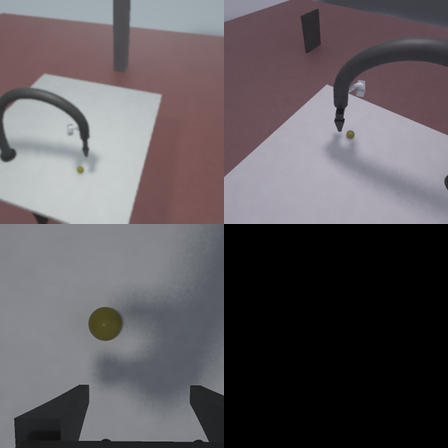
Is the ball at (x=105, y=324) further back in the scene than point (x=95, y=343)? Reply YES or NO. NO
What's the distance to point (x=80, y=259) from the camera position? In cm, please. 29.2cm
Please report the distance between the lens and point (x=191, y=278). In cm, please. 28.7cm
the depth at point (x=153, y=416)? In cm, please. 30.6cm
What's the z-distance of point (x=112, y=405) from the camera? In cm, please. 30.8cm
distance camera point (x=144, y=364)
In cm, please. 30.0cm
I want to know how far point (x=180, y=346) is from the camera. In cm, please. 29.5cm
